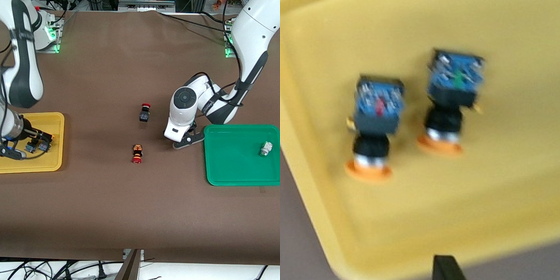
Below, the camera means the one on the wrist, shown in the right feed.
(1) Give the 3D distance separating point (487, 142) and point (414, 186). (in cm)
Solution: 7.3
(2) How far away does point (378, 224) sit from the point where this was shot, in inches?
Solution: 15.0
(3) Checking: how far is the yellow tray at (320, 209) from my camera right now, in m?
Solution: 0.343
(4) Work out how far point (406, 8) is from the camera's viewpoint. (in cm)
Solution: 31.7
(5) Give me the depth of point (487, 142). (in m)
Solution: 0.368
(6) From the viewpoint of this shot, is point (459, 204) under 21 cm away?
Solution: No.
